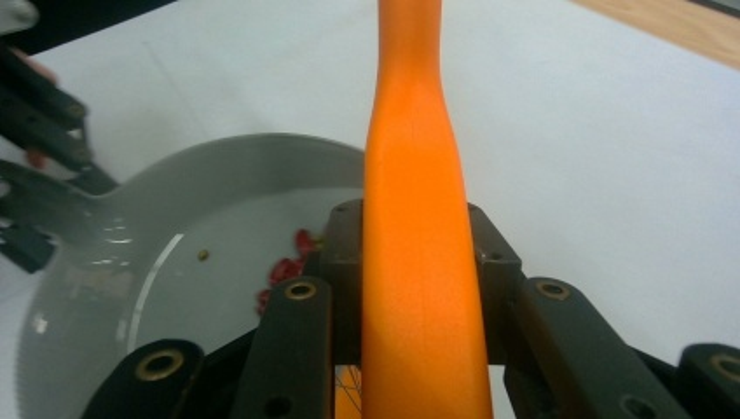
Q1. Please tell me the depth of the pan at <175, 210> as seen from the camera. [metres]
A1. Roughly 0.214 m from the viewpoint.

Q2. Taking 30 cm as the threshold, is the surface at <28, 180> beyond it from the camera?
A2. no

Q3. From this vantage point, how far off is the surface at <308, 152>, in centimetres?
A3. Depth: 21.2 cm.

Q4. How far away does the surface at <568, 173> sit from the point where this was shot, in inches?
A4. The surface at <568, 173> sits about 8.4 in away.

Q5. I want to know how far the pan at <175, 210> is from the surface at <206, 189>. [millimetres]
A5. Best guess: 22 mm.

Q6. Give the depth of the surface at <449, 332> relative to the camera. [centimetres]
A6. Roughly 6.8 cm from the viewpoint.

